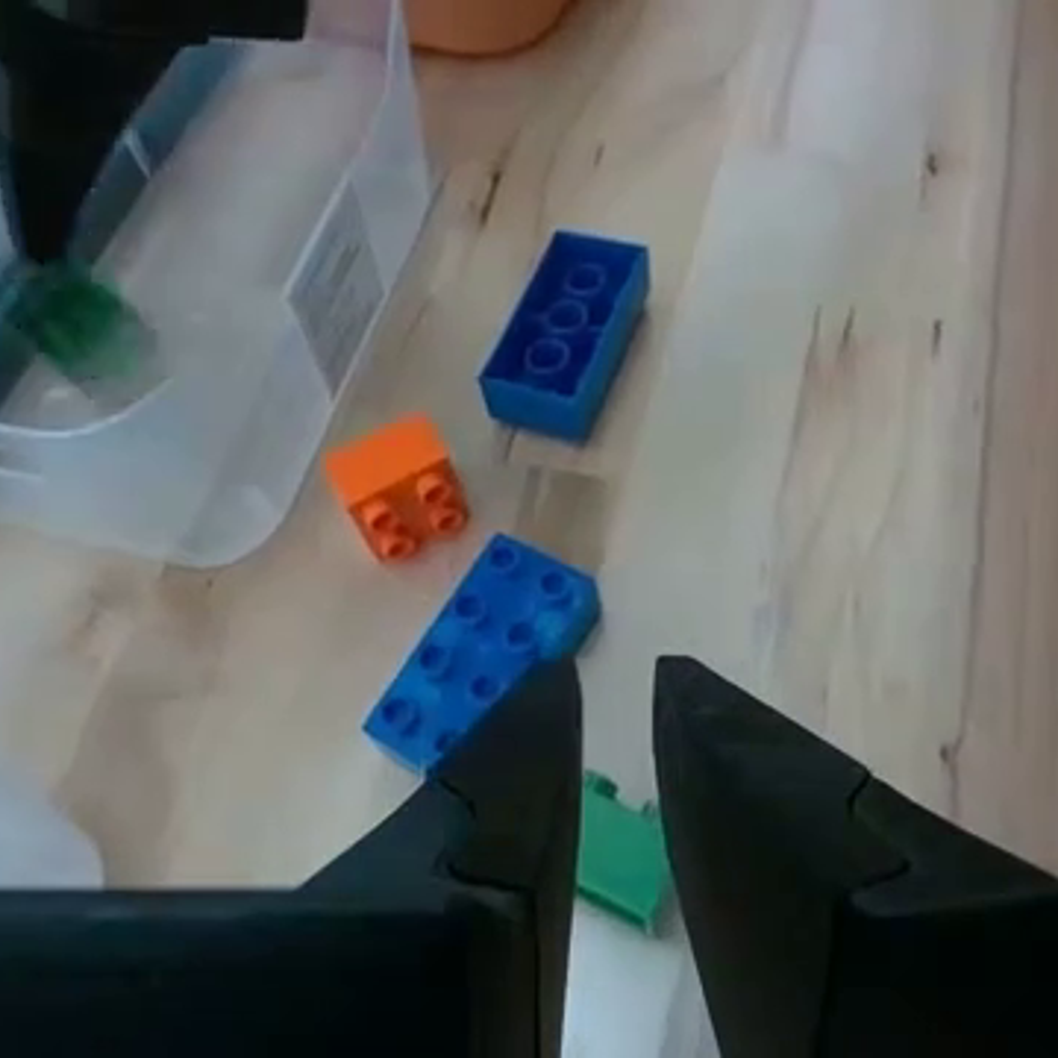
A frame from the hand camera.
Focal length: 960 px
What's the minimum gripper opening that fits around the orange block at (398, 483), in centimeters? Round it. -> 3 centimeters
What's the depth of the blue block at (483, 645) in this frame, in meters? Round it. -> 0.25 meters
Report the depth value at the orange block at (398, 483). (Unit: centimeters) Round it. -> 26 centimeters
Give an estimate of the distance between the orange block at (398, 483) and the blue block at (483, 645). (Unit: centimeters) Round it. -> 5 centimeters
